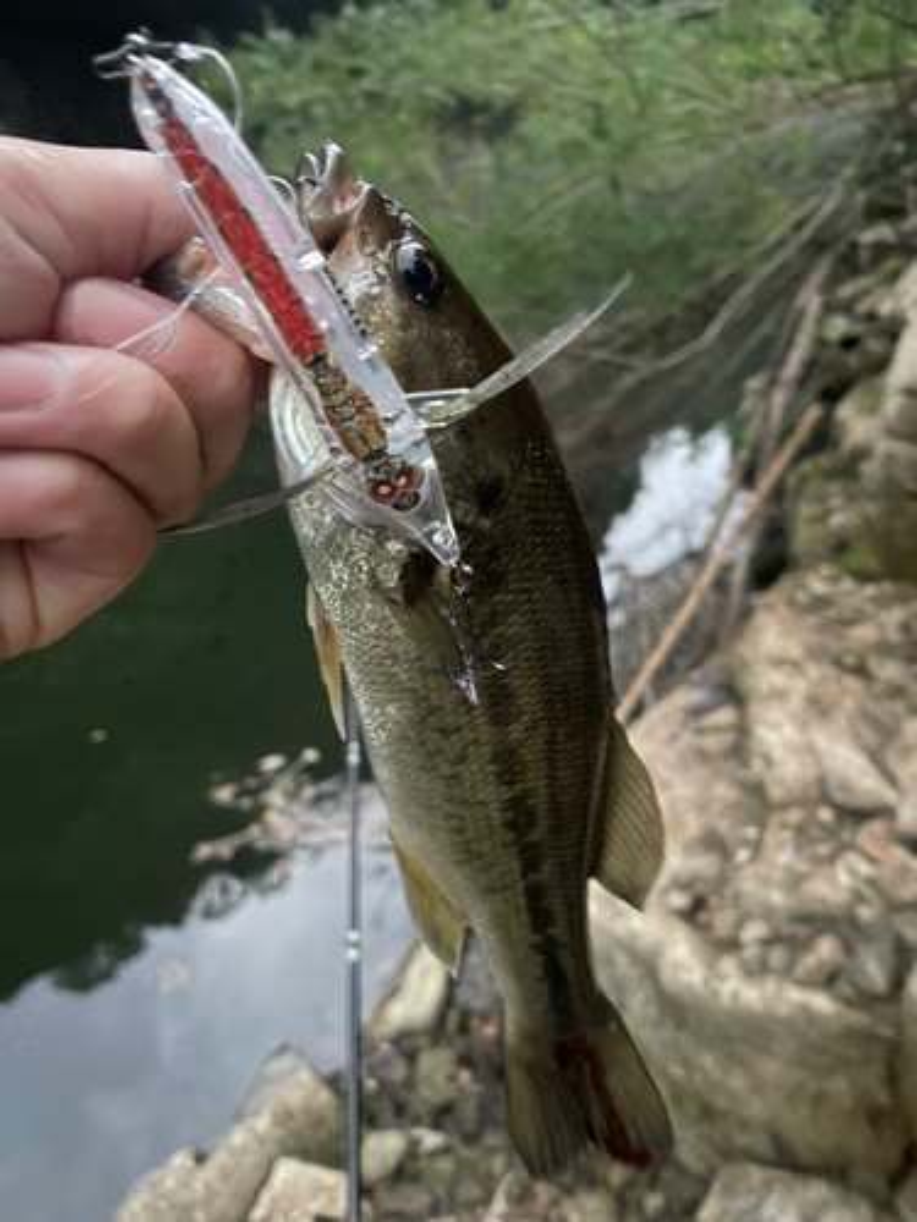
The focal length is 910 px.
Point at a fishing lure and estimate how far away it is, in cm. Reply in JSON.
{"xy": [294, 304], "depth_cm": 12.7}
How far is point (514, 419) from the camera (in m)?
0.17
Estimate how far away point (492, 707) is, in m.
0.18
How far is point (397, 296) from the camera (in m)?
0.16
